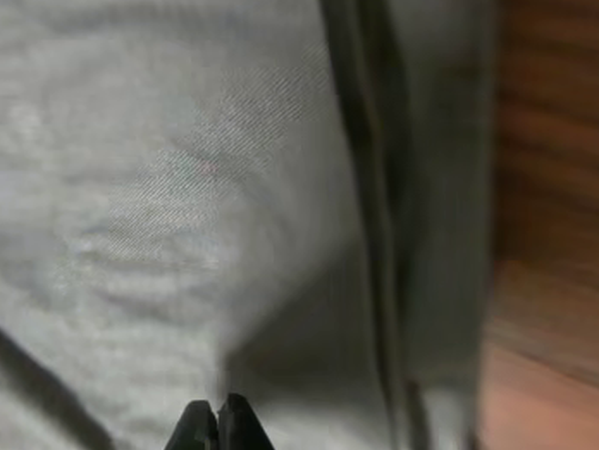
what is distance between the spot at (598, 411) and the spot at (351, 21)
Report lengths in cm. Number only. Answer: 7.9
what is distance between the spot at (295, 430) and the spot at (300, 288)
Report lengths in cm. Number only. Answer: 3.2
what is distance between the spot at (31, 4) and the spot at (555, 292)
Report lengths in cm. Number only. Answer: 10.6
Need depth of the spot at (555, 292) from the camera. Report lengths in cm. Number only. Answer: 10.0
What's the range from the camera to the spot at (300, 288)? Report lengths in cm. Number only. Answer: 10.9
Which one's further back, the spot at (351, 21) or the spot at (295, 430)? Answer: spot at (295, 430)
